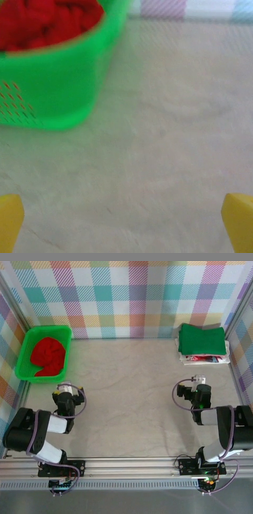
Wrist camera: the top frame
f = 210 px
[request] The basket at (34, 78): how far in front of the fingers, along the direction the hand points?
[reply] 55 millimeters
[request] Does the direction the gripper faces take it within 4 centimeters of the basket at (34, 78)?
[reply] No
